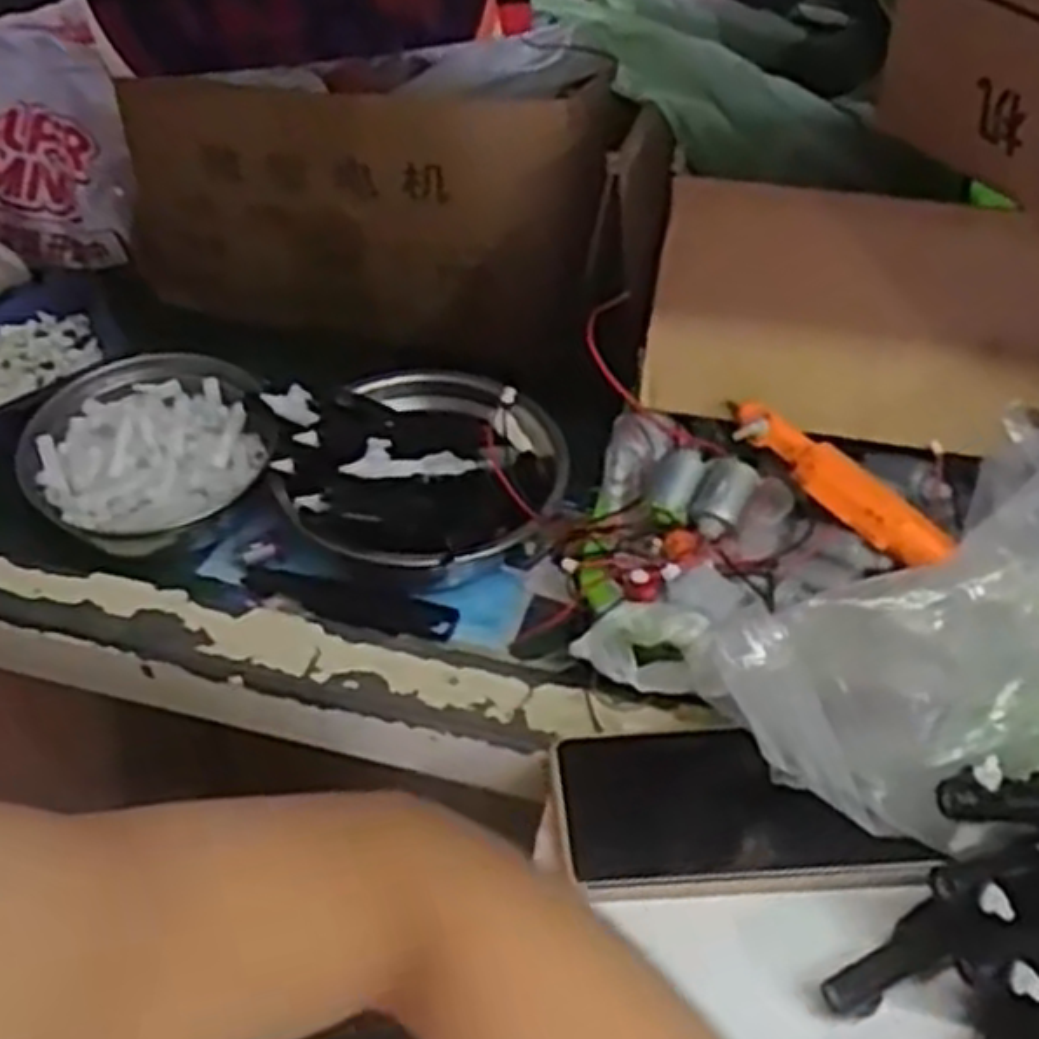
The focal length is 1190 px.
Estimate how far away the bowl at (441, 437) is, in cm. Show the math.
Opposite edges: (268, 479), (568, 479)
Real size ≈ 16.7 cm
Size in pixels = 568 - 268 = 300 px
Depth = focal length · real size / size in pixels = 1190 · 16.7 / 300 = 66.2 cm
